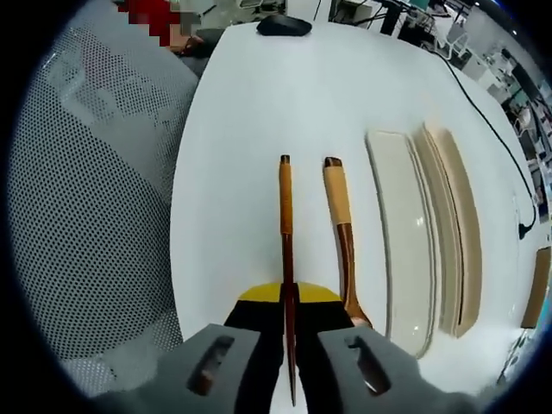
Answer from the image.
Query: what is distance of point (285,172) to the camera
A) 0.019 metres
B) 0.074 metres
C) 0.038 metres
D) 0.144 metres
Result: D
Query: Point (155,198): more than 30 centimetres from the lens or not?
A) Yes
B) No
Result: B
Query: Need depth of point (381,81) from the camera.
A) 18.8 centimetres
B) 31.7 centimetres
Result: A
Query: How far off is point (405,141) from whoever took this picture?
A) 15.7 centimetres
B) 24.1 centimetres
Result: A
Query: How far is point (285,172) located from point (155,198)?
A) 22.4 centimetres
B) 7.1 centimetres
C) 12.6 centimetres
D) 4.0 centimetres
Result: C
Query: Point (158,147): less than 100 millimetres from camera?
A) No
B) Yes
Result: A
